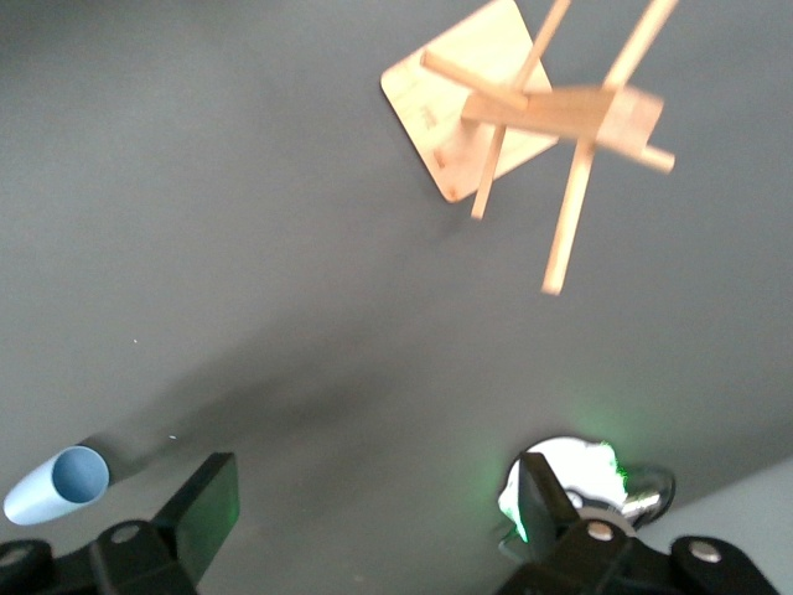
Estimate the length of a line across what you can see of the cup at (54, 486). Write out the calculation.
Physical span ≈ 7.0 cm
Endpoints: (43, 464), (68, 512)
Span in the image = √((68 − 43)² + (512 − 464)²) = 54 px
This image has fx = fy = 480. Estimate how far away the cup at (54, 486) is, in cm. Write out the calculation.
Depth = focal length × physical span ÷ span in the image = 480 × 7.0 ÷ 54 = 62.2 cm
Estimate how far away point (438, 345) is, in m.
0.65
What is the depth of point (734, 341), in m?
0.69
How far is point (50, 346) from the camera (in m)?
0.60
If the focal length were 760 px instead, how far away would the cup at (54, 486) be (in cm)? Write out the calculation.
Depth = focal length × physical span ÷ span in the image = 760 × 7.0 ÷ 54 = 98.5 cm
